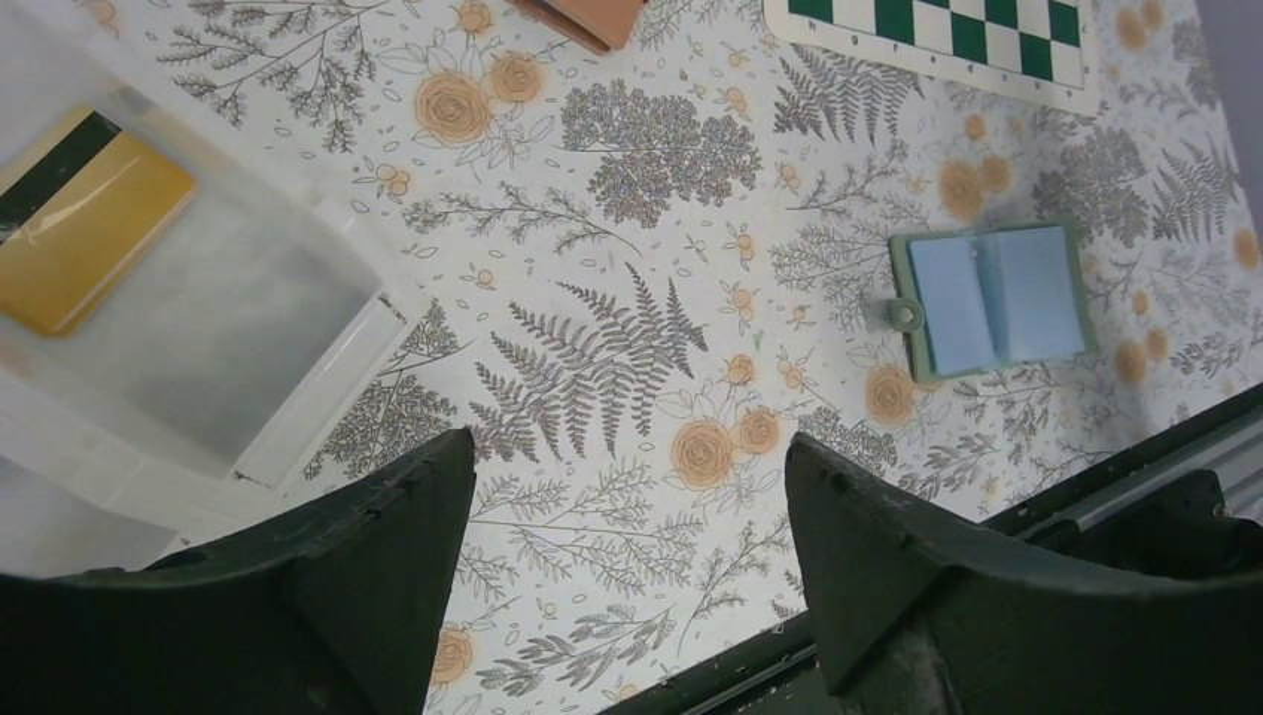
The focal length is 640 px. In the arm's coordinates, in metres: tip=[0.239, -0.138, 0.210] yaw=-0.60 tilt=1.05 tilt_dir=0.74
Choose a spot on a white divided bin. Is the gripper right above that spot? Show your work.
White divided bin: at (173, 408)
Going straight down, the gripper lands at: (488, 449)
Offset right in the image ≈ -0.139 m
Offset up in the image ≈ 0.017 m
Image right, in the arm's axes = (cos(yaw), sin(yaw)) = (cos(-0.60), sin(-0.60)) = (0.825, -0.565)
Image up, in the arm's axes = (-sin(yaw), cos(yaw)) = (0.565, 0.825)
Move = offset right · image right + offset up · image up = -0.139 · (0.825, -0.565) + 0.017 · (0.565, 0.825) = (-0.105, 0.093) m
Goal = tip + move = (0.239, -0.138) + (-0.105, 0.093) = (0.134, -0.045) m
Length of the move = √((-0.105)² + 0.093²) = 0.140 m
Lined up (within 0.02 m)? 0.140 ≥ 0.02, so no
